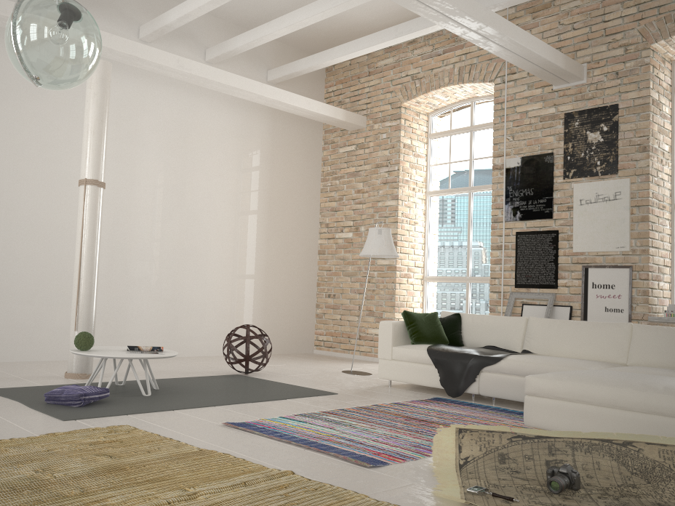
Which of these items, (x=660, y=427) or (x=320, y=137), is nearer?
(x=660, y=427)

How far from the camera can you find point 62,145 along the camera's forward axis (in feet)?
23.9

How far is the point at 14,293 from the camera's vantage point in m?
6.86

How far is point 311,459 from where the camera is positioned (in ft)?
11.6

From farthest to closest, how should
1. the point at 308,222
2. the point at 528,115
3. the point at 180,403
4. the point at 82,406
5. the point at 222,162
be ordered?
the point at 308,222 > the point at 222,162 > the point at 528,115 > the point at 180,403 > the point at 82,406

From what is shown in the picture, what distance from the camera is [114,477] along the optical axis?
9.42ft

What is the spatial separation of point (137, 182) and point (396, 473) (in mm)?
5837

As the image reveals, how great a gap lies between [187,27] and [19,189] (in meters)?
3.31

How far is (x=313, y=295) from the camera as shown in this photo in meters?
10.4

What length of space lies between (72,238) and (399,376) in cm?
407

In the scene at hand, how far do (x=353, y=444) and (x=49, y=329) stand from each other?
15.4ft

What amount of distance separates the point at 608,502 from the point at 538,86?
605 cm

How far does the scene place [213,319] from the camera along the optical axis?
8896mm

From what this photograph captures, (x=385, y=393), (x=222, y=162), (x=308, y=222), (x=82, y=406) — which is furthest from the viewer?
(x=308, y=222)

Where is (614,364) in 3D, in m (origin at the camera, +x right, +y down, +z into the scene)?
(2.35, 0.96, 5.94)

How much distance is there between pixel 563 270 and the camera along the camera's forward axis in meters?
7.83

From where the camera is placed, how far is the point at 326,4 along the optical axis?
7.31 m

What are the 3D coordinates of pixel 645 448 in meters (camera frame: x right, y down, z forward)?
(1.56, 1.00, 3.58)

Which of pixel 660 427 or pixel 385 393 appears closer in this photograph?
pixel 660 427

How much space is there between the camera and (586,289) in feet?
25.0

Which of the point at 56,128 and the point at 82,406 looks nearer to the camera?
the point at 82,406

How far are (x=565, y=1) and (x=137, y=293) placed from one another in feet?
20.5

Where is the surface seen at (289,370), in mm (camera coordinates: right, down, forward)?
(-570, 1399, 7725)
